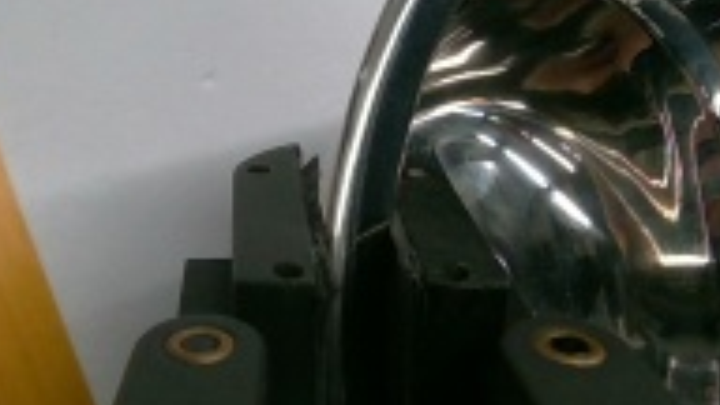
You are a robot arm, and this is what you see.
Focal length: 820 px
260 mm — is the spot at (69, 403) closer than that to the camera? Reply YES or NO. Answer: YES
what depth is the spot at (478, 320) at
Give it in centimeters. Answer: 7.4 cm
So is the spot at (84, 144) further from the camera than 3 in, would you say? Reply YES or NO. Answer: YES
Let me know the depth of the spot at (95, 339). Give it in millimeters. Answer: 142 mm
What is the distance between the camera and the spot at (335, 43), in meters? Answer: 0.191 m
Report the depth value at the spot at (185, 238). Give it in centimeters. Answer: 15.7 cm
